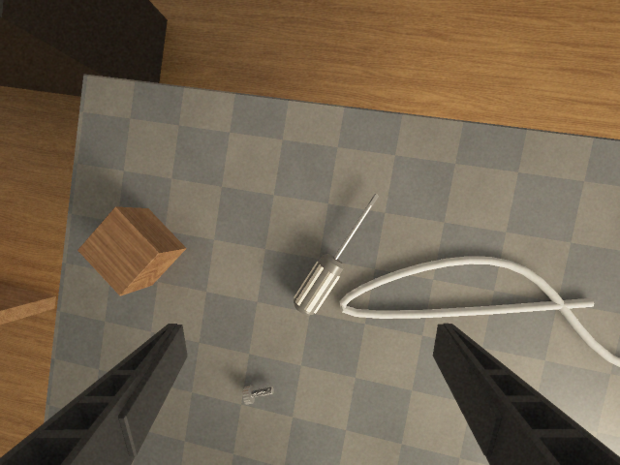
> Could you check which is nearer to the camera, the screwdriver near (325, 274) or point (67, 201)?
screwdriver near (325, 274)
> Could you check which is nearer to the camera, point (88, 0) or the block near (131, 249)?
block near (131, 249)
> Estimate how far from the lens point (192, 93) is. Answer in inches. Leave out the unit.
10.9
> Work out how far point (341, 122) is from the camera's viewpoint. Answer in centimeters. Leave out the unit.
26.2
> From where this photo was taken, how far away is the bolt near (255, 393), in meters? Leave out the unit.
0.272
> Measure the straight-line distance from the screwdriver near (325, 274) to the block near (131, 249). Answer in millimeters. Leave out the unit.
152
